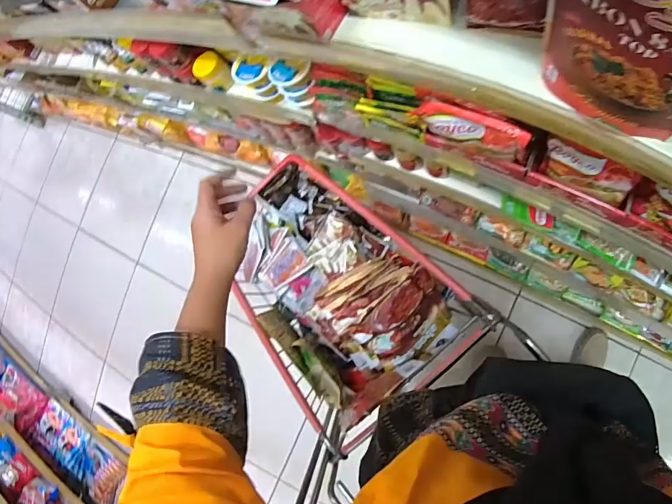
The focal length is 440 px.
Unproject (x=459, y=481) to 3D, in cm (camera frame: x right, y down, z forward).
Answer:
(6.9, 12.8, 21.7)

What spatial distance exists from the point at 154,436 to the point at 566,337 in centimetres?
112.9

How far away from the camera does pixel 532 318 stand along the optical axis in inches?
45.04

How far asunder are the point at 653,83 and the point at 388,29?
0.24 m

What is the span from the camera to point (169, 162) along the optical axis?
156.0cm

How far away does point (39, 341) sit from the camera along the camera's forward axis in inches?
67.90

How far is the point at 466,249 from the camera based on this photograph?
3.429ft

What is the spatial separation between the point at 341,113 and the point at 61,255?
1693 mm

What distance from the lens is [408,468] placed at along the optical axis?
23.4 cm

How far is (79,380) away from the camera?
153.1 centimetres

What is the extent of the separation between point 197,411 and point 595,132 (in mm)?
390

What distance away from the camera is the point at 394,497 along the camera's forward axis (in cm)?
21.4

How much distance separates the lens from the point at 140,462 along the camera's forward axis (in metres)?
0.29

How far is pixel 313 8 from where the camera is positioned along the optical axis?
347mm

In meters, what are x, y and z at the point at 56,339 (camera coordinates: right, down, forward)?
(-1.257, 0.353, 1.671)

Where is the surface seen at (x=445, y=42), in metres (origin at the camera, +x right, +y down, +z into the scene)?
(0.097, -0.196, 0.368)
